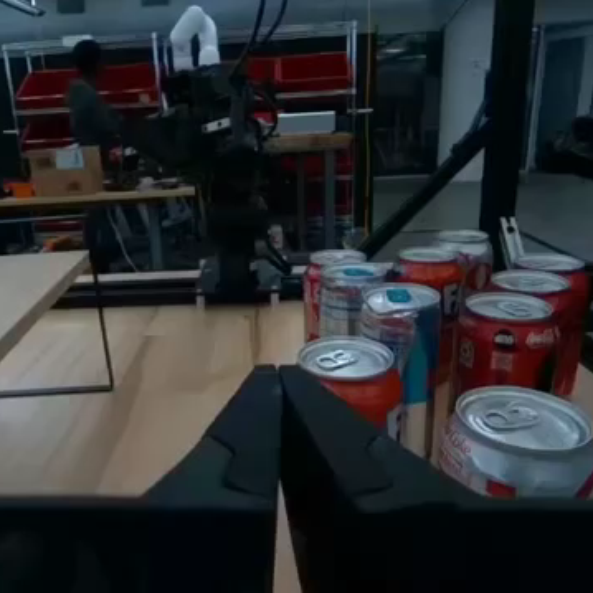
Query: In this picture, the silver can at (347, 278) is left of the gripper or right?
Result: Right, as far as I can tell.
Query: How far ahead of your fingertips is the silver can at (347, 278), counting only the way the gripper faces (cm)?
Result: Around 30.2 cm forward.
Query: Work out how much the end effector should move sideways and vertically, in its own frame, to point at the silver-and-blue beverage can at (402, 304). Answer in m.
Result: Move the gripper 0.103 m right and 0.069 m down.
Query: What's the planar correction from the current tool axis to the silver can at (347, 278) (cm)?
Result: Aligning the claw with the silver can at (347, 278) in the tool frame takes 7.9 cm right and 7.1 cm down.
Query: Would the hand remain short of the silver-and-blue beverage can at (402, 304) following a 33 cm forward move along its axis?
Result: Nope.
